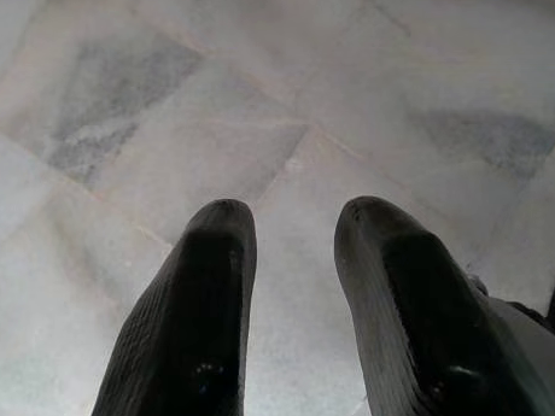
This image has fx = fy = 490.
The spot at pixel column 117, row 44 lies at roughly 67 cm from the camera.
The spot at pixel column 440, row 214 appears at a camera distance of 64 cm.
Seen from the camera, the spot at pixel column 263, row 28 lies at a depth of 66 cm.
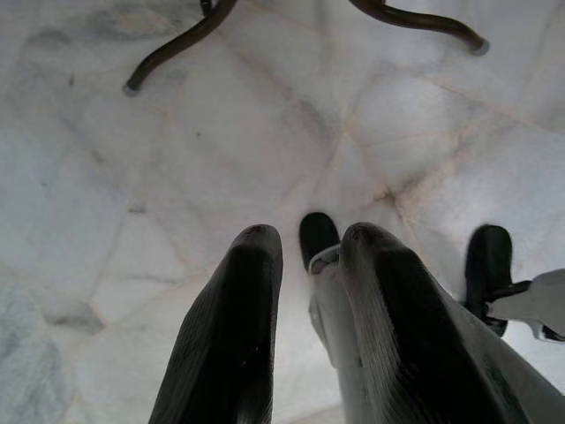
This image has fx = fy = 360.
The spot at pixel column 332, row 217 lies at roughly 63 cm from the camera.
The spot at pixel column 3, row 397 appears at a camera distance of 67 cm.
Seen from the camera, the spot at pixel column 408, row 220 lies at a depth of 62 cm.
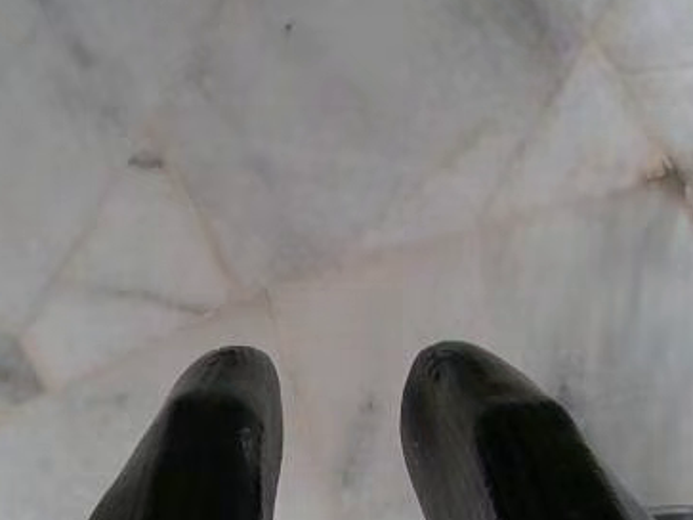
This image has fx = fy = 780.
The spot at pixel column 214, row 52 lies at roughly 72 cm from the camera.
The spot at pixel column 594, row 411 appears at a camera distance of 63 cm.
Seen from the camera, the spot at pixel column 657, row 94 lies at a depth of 68 cm.
